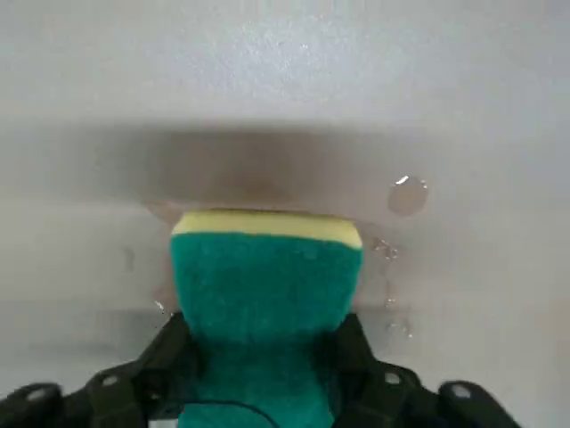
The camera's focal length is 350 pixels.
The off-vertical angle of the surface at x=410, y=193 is 90 deg.
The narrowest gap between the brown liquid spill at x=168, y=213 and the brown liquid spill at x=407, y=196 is 8.7 centimeters.
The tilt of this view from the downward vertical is 17 deg.
